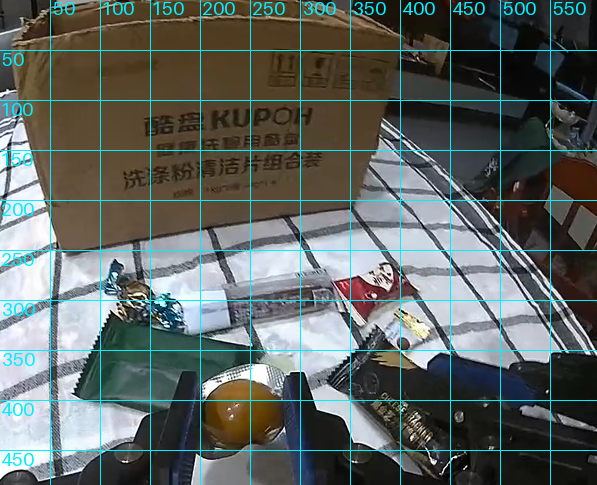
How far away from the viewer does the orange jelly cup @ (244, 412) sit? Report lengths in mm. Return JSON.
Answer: {"answer_mm": 109}
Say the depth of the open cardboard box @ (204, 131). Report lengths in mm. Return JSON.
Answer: {"answer_mm": 210}
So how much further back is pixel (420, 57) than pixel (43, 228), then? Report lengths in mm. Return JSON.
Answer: {"answer_mm": 2006}
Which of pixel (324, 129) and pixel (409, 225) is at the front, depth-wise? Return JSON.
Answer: {"answer": "pixel (324, 129)"}
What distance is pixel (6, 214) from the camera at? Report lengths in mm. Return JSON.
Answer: {"answer_mm": 248}
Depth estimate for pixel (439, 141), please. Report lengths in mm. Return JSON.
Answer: {"answer_mm": 2379}
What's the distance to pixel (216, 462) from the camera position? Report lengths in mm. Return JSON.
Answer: {"answer_mm": 154}
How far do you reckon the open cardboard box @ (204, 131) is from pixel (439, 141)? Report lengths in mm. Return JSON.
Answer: {"answer_mm": 2481}
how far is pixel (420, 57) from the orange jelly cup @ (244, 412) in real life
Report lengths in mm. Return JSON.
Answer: {"answer_mm": 2661}
